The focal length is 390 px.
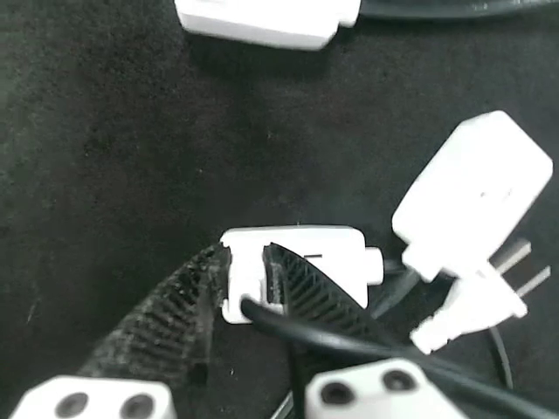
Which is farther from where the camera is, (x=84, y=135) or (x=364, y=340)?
(x=84, y=135)

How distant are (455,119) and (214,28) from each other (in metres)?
0.09

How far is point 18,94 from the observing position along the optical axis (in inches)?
4.92

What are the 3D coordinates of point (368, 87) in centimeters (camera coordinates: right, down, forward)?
(2.7, -4.1, 13.3)

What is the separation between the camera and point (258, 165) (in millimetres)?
134

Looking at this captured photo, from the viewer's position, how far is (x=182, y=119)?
130 millimetres

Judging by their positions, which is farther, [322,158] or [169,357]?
[322,158]

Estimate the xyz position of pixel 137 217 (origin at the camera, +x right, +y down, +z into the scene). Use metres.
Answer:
(-0.052, 0.003, 0.136)

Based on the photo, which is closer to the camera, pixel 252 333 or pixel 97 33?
pixel 97 33

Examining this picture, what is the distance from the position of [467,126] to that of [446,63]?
0.02m

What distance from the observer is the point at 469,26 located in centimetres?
13.3

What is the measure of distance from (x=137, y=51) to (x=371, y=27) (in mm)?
76

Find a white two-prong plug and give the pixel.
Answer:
(472,196)

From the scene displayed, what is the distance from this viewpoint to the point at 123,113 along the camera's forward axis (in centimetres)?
12.9

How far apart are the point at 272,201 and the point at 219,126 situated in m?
0.03

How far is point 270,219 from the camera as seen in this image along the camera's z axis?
0.453 ft

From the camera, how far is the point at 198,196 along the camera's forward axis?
13.5cm

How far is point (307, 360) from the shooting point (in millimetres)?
87

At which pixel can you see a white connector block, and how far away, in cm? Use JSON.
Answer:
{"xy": [336, 247], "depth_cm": 12.5}
